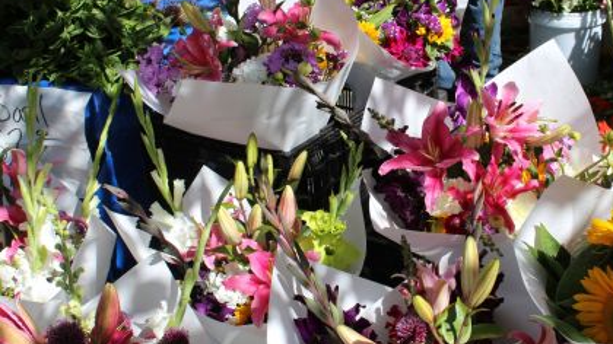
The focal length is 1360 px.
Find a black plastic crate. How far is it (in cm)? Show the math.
Location: (228, 152)
Edges: (158, 146), (346, 161)
Apparent size = √((346 − 158)² + (161 − 146)²) = 189 px
Actual size ≈ 40.1 cm
Distance from the camera = focal length × actual size ÷ apparent size = 1360 × 40.1 ÷ 189 = 288.6 cm
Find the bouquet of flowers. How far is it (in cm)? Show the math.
Location: (235, 239)
Edges: (127, 242), (364, 236)
Apparent size = √((364 − 127)² + (242 − 236)²) = 237 px
Actual size ≈ 42.8 cm
Distance from the camera = focal length × actual size ÷ apparent size = 1360 × 42.8 ÷ 237 = 245.6 cm
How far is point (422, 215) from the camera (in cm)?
251.7
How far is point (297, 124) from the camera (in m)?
2.83
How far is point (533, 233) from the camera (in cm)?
237.8
